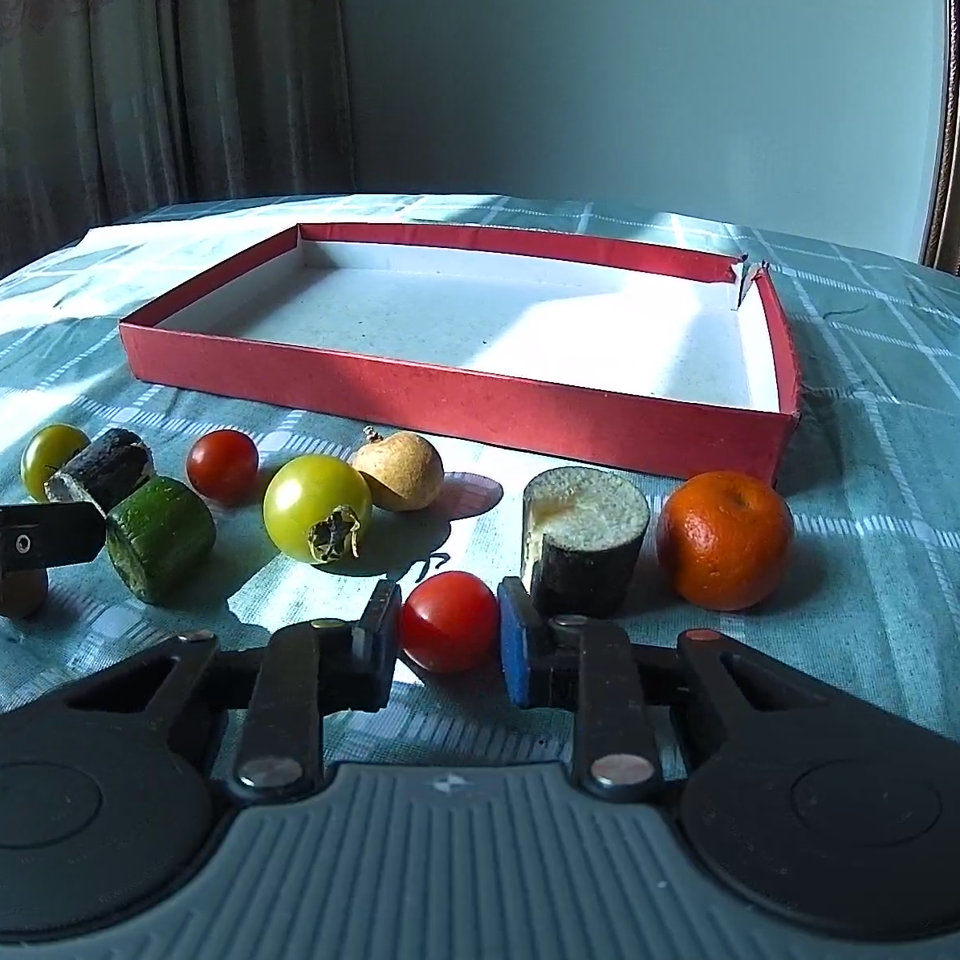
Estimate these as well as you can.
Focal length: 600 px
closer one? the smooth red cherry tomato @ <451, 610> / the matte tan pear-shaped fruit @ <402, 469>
smooth red cherry tomato
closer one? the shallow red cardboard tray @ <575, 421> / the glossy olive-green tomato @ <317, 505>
glossy olive-green tomato
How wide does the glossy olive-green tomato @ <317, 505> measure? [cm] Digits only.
3.3
